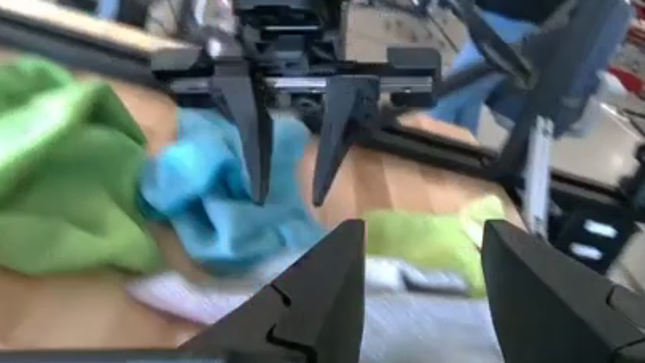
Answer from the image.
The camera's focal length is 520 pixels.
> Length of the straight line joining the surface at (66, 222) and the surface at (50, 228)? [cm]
1.3cm
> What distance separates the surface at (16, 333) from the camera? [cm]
32.4cm
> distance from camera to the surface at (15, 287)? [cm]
35.0cm
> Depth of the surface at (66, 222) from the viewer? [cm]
37.5cm
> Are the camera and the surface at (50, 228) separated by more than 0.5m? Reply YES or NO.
NO
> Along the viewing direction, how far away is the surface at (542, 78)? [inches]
24.1in
